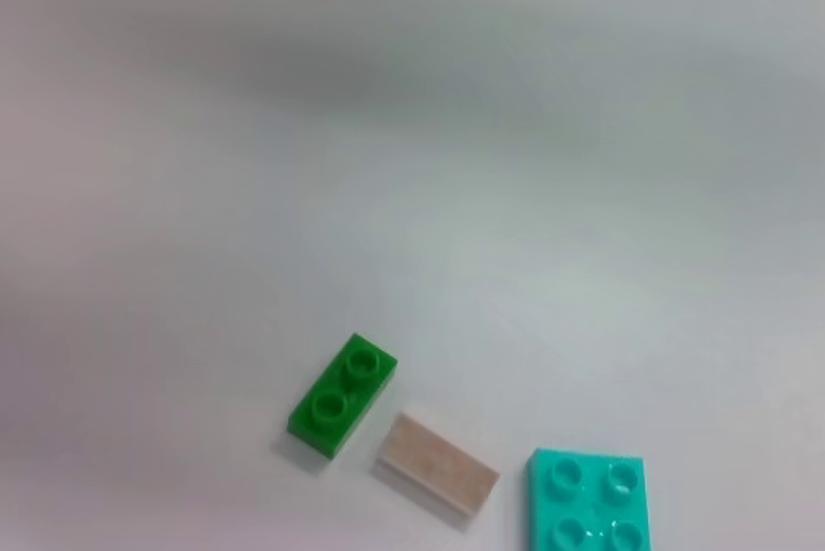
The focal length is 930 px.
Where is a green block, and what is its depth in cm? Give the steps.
Location: (343, 393)
Endpoints: (306, 444), (376, 347)
Apparent size = sqrt((376 - 306)^2 + (444 - 347)^2) = 120 px
Real size ≈ 3.1 cm
Distance = focal length * real size / apparent size = 930 * 3.1 / 120 = 24.0 cm
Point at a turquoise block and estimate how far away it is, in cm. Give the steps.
Location: (590, 499)
Endpoints: (526, 499), (647, 499)
Apparent size = 647 - 526 = 121 px
Real size ≈ 3.2 cm
Distance = focal length * real size / apparent size = 930 * 3.2 / 121 = 24.6 cm
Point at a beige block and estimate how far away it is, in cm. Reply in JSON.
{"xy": [438, 470], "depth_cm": 24.6}
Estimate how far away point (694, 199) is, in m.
0.327
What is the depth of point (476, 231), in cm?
30.1
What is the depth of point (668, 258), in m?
0.309
